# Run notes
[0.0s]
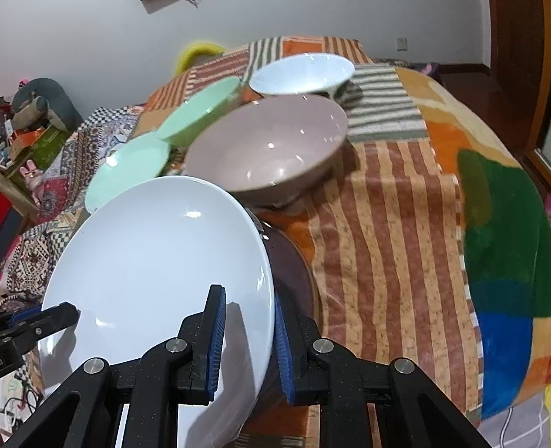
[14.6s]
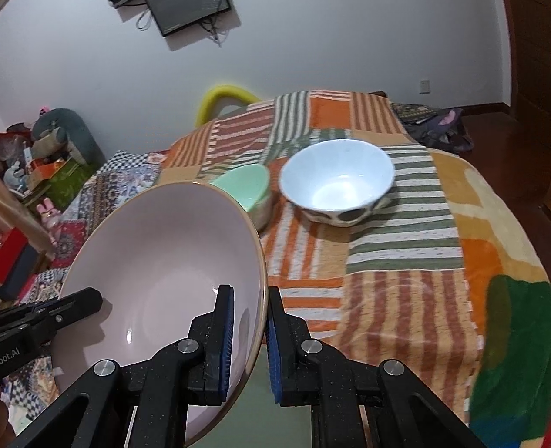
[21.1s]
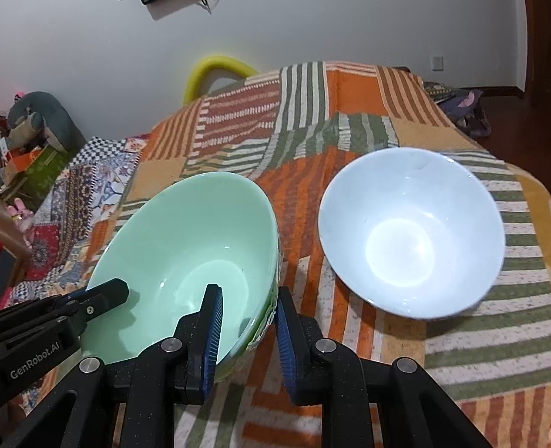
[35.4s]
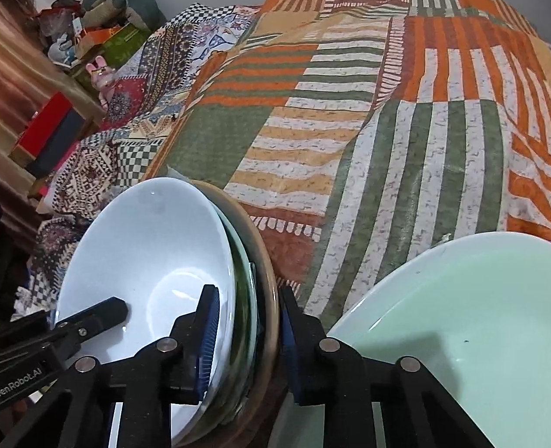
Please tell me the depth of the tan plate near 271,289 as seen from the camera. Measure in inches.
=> 4 inches
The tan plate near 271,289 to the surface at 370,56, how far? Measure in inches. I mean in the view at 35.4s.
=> 9 inches
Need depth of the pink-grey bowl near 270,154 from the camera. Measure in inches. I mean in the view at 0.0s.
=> 11 inches
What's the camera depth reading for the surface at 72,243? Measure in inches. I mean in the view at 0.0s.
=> 7 inches
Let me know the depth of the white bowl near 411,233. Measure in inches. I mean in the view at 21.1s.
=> 8 inches
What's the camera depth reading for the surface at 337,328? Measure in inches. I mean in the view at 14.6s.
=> 9 inches
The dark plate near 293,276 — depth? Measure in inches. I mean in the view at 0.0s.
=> 7 inches
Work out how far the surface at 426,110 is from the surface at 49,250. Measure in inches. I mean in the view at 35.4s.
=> 26 inches
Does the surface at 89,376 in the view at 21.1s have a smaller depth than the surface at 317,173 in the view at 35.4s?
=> yes
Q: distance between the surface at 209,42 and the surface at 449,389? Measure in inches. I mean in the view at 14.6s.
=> 62 inches
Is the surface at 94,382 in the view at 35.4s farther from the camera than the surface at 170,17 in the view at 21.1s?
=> no
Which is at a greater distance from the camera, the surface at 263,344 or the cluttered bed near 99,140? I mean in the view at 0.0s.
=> the cluttered bed near 99,140
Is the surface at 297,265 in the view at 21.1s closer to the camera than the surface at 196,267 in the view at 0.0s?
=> no
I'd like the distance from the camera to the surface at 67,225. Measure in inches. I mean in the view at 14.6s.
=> 32 inches
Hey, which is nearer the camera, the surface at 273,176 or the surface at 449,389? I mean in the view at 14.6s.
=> the surface at 449,389
